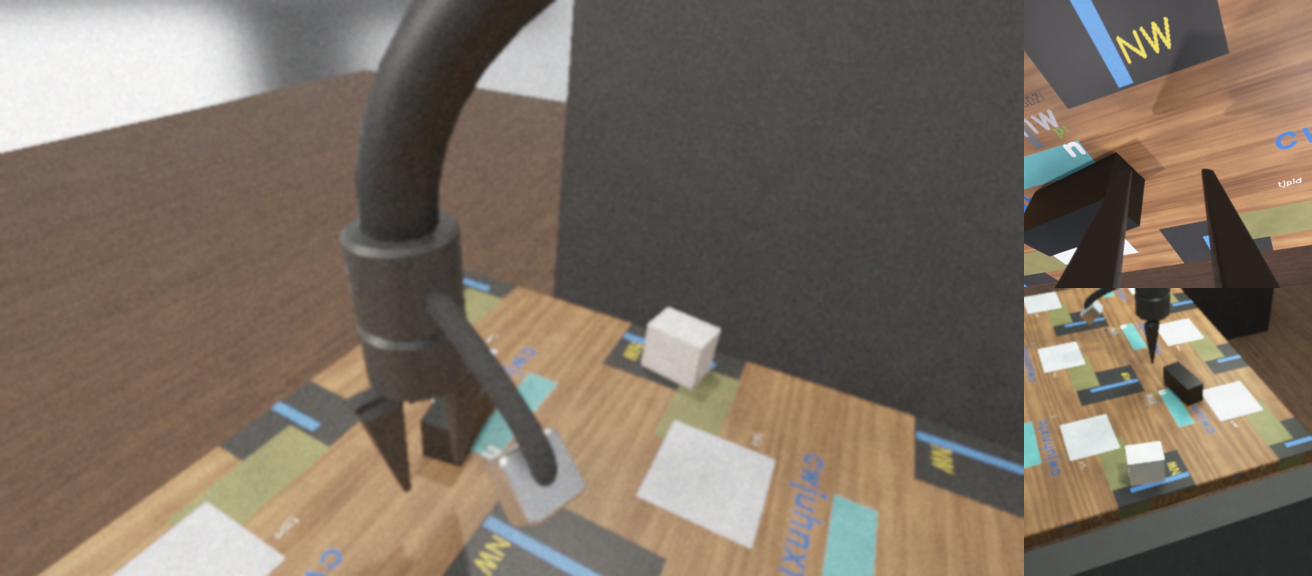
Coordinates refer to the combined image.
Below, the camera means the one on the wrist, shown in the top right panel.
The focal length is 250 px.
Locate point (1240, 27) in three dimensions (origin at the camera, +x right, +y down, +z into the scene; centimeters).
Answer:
(3.4, -5.5, 11.7)

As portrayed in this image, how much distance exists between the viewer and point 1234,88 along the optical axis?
0.139 meters

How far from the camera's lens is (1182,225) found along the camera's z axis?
0.765 feet

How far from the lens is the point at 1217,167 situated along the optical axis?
0.593 feet

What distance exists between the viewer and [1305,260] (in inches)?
88.70

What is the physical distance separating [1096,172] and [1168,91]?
0.074m

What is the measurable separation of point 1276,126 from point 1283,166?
39 millimetres

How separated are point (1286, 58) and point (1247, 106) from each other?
32 mm

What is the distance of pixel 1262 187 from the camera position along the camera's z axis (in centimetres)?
19.5

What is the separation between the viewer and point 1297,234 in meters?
0.241

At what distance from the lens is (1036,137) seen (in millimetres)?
165

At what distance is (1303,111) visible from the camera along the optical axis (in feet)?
0.485

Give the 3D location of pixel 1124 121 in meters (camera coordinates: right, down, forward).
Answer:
(-0.027, -0.014, 0.155)

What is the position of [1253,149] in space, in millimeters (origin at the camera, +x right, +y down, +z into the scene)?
(58, 4, 169)

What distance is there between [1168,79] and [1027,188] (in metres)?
0.149

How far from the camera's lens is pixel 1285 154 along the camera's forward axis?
0.171 meters
